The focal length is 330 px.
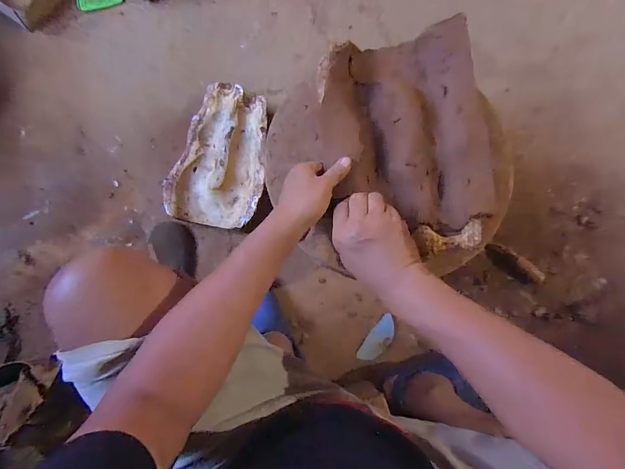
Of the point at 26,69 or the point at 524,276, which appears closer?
the point at 524,276

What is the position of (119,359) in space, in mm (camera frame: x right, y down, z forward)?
(-202, 129, 341)

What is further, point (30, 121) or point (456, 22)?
point (30, 121)

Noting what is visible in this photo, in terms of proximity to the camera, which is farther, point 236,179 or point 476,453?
point 236,179

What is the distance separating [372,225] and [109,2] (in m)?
1.032

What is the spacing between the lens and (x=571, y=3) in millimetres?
942

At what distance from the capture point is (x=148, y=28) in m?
0.861

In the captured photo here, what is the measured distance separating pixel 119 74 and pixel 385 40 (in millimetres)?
727

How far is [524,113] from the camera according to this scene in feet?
2.889

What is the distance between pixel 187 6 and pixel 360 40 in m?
0.503

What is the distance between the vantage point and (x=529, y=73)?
0.890 m

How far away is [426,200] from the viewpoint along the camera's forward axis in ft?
1.616

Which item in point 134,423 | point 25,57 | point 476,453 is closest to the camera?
point 134,423

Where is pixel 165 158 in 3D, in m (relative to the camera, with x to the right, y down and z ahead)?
(-0.383, -0.198, 0.826)

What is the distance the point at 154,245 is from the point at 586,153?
115.4 centimetres

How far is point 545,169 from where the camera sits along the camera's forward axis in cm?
83.3

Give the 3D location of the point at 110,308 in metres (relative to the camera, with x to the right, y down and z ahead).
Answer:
(-0.236, 0.085, 0.377)

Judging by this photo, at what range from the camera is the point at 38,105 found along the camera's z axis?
85.5cm

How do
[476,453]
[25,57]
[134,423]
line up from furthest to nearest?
1. [25,57]
2. [476,453]
3. [134,423]

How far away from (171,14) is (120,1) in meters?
0.153

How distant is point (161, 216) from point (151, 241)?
81 millimetres

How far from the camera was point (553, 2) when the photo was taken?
3.114 feet

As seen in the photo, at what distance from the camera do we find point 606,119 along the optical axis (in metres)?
0.923
